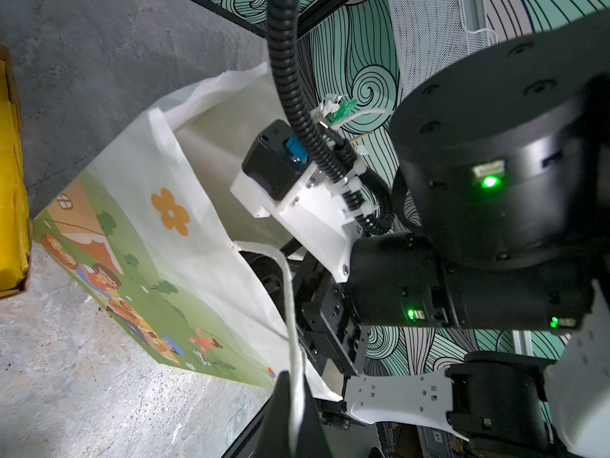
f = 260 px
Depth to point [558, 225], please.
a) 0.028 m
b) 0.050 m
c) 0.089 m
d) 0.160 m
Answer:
c)
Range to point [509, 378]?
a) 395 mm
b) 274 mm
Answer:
b)
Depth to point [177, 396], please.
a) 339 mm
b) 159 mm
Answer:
a)
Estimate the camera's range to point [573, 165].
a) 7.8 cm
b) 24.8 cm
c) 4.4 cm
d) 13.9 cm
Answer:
a)
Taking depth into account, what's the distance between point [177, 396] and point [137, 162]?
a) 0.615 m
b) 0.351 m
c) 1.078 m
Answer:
b)
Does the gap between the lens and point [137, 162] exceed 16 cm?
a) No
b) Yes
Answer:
a)
